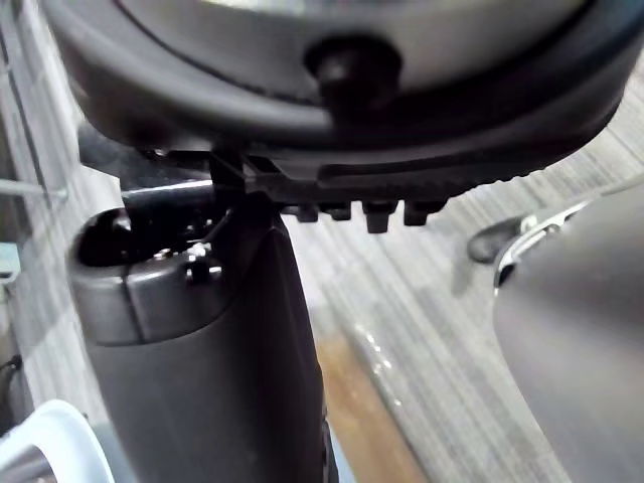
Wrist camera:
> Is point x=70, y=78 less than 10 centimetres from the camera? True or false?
true
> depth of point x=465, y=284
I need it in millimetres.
Depth: 583 millimetres.
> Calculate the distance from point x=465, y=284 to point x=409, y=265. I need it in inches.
Roughly 4.4 inches.
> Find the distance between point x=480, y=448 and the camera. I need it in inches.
About 24.0 inches.
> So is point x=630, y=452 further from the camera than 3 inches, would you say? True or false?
true
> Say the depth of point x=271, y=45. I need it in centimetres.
Close to 4.2 centimetres.
